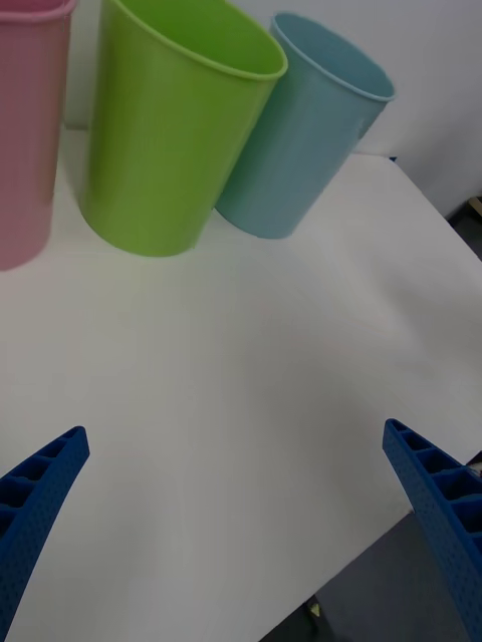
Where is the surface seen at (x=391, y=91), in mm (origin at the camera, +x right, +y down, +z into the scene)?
(180, -276, 465)

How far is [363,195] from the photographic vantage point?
78.0cm

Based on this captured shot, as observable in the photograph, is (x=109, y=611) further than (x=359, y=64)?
No

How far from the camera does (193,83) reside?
0.302 metres

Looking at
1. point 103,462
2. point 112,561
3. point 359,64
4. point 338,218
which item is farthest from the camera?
point 338,218

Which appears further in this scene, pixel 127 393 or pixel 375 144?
pixel 375 144

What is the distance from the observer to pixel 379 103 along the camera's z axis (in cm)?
41.8

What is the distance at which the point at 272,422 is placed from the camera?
399 mm

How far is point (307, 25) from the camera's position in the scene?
1.570 feet

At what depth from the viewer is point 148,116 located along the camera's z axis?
329 mm

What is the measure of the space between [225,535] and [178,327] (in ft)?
0.671

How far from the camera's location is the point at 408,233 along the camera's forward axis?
76.7cm

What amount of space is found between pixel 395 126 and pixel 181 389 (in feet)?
2.628

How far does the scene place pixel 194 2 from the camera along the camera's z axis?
0.384m

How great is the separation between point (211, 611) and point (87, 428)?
16.7 cm

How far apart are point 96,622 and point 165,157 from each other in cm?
36.3

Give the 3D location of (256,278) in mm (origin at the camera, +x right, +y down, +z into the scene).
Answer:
(22, -59, 517)

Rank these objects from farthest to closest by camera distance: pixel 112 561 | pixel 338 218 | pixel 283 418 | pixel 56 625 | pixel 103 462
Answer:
1. pixel 338 218
2. pixel 283 418
3. pixel 103 462
4. pixel 112 561
5. pixel 56 625

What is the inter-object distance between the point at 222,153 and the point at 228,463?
288 millimetres

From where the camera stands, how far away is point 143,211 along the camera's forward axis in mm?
406

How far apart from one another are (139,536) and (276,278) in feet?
1.140

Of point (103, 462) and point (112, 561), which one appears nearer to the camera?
point (112, 561)

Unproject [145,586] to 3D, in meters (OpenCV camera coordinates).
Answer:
(-0.068, 0.189, 0.281)
